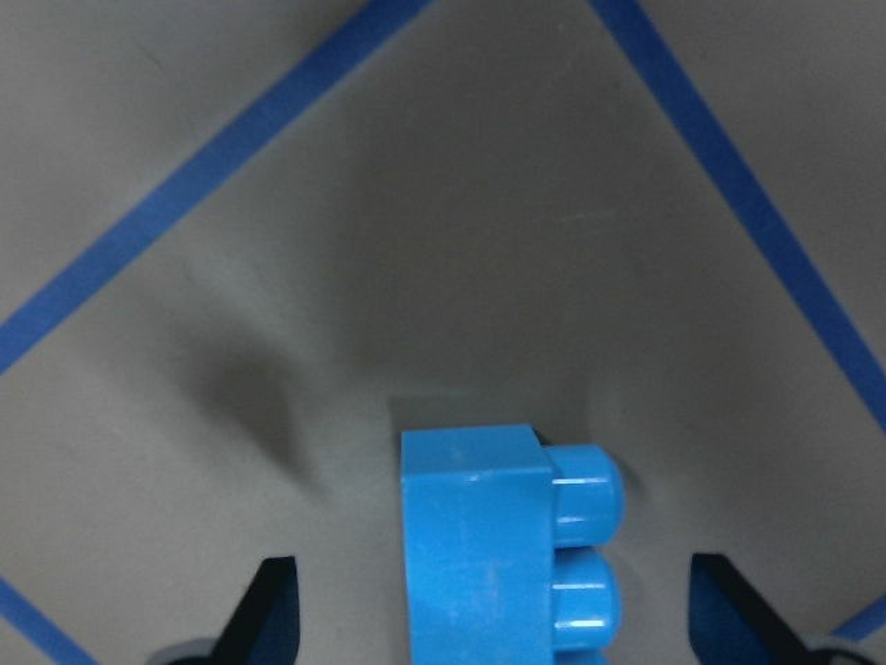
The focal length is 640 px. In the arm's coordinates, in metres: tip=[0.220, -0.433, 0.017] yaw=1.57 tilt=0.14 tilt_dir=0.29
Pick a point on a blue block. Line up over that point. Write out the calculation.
Blue block: at (508, 513)
Going straight down, the gripper lands at: (496, 564)
Error right in the image ≈ 0.002 m
Error up in the image ≈ 0.018 m
Image right, in the arm's axes = (cos(yaw), sin(yaw)) = (cos(1.57), sin(1.57)) = (0.001, 1.000)
Image up, in the arm's axes = (-sin(yaw), cos(yaw)) = (-1.000, 0.001)
Move = error right × image right + error up × image up = 0.002 × (0.001, 1.000) + 0.018 × (-1.000, 0.001) = (-0.018, 0.002) m
Goal = tip + move = (0.220, -0.433) + (-0.018, 0.002) = (0.202, -0.431) m
Distance to move = √((-0.018)² + 0.002²) = 0.018 m
Lined up before the move (within 0.02 m)? 0.018 < 0.02, so yes
